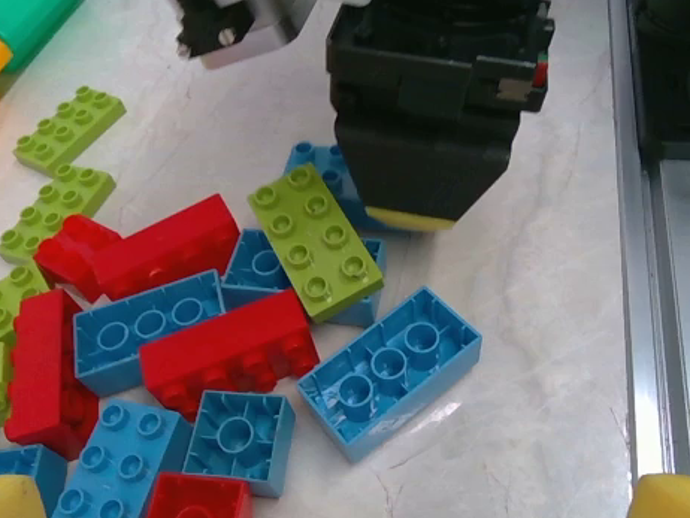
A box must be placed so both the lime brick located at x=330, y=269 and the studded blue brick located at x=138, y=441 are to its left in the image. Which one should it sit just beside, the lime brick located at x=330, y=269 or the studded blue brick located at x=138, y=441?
the lime brick
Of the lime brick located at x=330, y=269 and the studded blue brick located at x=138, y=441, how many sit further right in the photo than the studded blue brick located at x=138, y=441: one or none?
one
